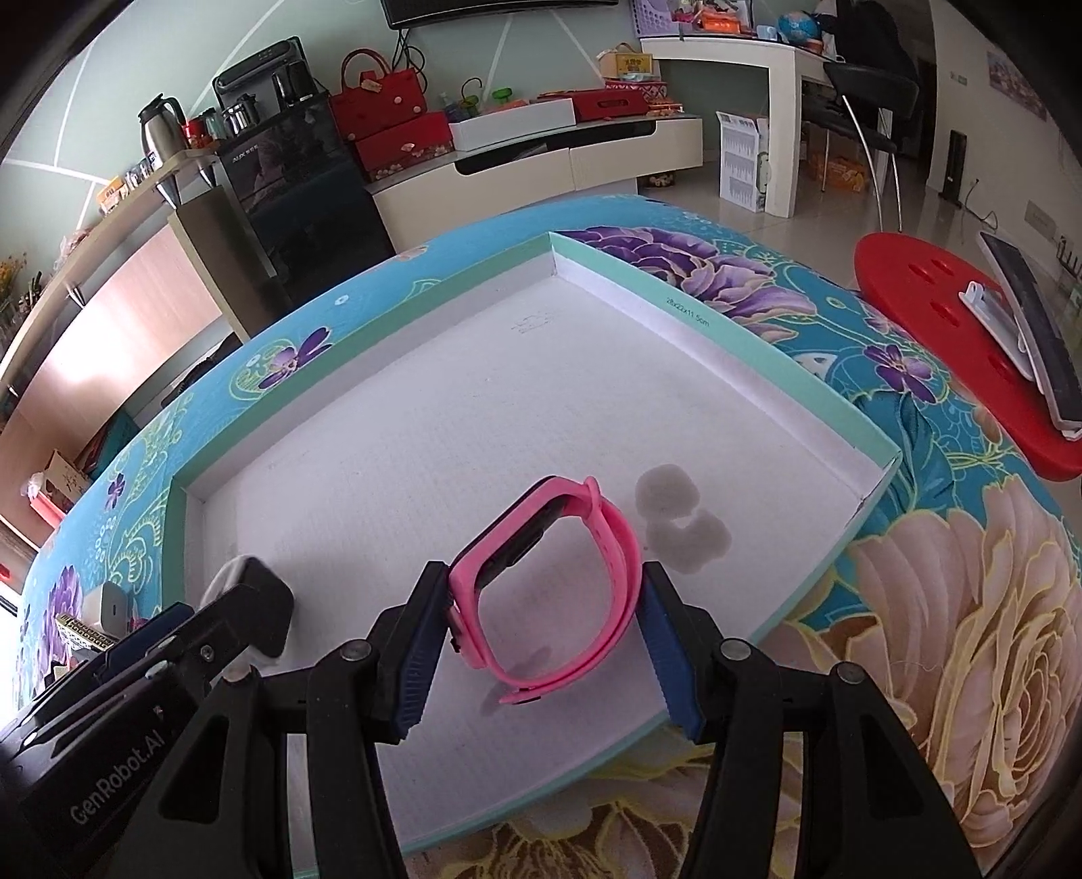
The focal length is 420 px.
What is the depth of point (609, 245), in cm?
26.6
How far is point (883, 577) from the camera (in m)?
0.11
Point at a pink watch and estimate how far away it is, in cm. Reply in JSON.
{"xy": [554, 499], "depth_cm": 11.7}
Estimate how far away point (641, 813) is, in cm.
8.9
